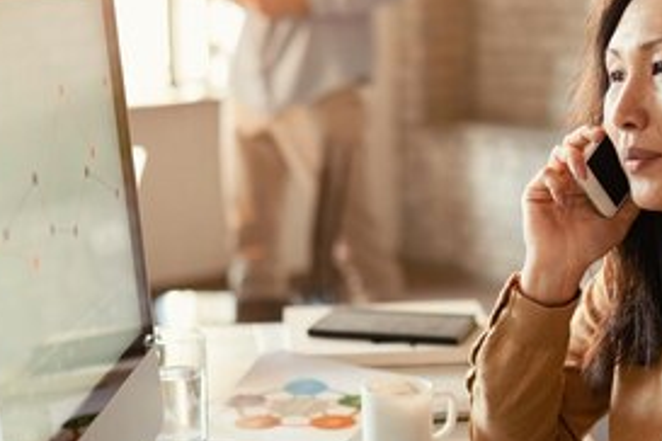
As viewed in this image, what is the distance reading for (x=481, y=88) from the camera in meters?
5.90

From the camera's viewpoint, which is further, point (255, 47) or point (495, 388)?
point (255, 47)

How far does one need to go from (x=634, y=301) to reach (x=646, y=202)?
0.58 ft

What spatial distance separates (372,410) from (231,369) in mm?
465

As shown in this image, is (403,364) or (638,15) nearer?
(638,15)

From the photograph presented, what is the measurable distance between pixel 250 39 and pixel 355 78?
383 millimetres

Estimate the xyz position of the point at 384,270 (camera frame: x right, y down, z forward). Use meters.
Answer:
(0.19, 0.17, 4.68)

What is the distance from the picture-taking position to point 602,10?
141cm

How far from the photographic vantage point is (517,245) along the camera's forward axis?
530 cm

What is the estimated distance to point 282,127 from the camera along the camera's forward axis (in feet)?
15.1

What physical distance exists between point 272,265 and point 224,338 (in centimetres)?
274

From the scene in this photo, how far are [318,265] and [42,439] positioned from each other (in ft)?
8.82

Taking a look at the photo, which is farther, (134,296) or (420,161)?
(420,161)

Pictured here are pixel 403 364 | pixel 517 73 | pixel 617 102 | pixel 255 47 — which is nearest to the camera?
pixel 617 102

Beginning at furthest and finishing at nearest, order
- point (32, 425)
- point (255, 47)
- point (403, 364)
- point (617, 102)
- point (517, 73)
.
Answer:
point (517, 73) > point (255, 47) > point (403, 364) > point (617, 102) > point (32, 425)

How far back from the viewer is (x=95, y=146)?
123cm

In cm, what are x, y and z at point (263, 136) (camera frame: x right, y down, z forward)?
(-23, -29, 467)

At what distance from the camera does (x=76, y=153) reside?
117 centimetres

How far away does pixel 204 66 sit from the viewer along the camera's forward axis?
5574mm

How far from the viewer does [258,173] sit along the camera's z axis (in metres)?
4.73

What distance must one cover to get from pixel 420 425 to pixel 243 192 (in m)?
3.34

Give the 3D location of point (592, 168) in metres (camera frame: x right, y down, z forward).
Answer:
(0.30, -0.06, 1.50)

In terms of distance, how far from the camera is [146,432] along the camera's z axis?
4.33 ft
